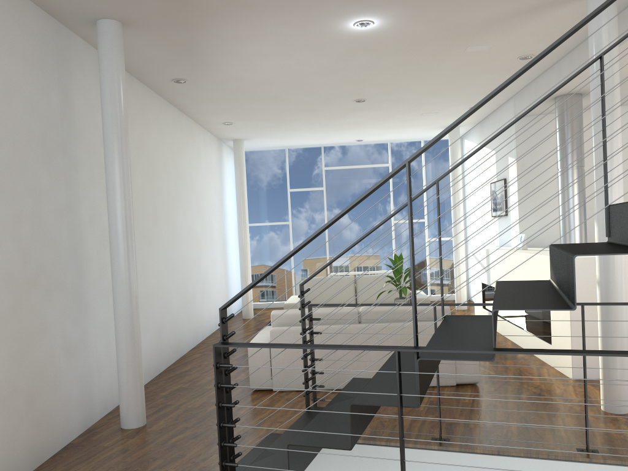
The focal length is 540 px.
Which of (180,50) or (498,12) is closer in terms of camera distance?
(498,12)

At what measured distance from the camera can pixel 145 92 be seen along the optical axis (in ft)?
14.8

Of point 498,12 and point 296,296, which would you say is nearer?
point 498,12

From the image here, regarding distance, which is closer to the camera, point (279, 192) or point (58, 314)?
point (58, 314)

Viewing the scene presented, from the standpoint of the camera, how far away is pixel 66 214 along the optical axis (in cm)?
314

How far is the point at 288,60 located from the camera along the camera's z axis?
4065 mm

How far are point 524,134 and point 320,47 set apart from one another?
2.81 meters

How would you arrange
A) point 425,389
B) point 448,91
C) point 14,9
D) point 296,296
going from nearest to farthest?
point 425,389, point 14,9, point 448,91, point 296,296

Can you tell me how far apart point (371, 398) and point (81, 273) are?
2126 mm

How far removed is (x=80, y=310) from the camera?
3.25m

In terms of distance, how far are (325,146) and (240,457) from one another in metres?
6.08

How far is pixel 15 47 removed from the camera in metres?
2.71

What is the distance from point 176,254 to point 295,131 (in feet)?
8.46

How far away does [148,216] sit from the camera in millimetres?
4442

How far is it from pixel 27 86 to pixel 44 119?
0.20m

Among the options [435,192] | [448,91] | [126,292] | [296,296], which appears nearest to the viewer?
[126,292]

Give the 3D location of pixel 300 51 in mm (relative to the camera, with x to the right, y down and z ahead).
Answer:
(-94, -1415, 3886)

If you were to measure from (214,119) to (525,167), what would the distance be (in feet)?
11.0

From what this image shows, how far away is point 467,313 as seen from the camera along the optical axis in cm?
682

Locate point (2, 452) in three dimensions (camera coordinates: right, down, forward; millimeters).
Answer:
(-1412, 920, 2462)

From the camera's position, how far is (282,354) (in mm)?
3819

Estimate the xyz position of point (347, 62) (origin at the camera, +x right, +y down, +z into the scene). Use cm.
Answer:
(26, -144, 420)

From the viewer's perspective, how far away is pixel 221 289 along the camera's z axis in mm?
6921
